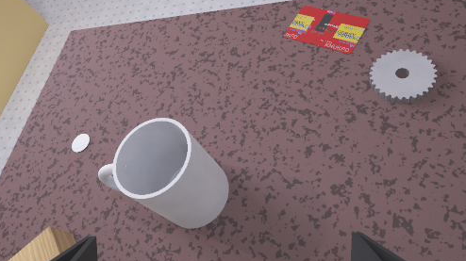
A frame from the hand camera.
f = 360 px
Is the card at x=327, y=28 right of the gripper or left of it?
right
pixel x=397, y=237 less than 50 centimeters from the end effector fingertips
yes
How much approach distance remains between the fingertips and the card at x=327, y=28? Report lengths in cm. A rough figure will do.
32
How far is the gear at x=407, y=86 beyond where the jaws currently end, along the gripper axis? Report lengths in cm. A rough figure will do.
23
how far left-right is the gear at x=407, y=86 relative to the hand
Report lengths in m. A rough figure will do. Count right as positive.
+0.17
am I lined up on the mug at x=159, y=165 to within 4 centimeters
no
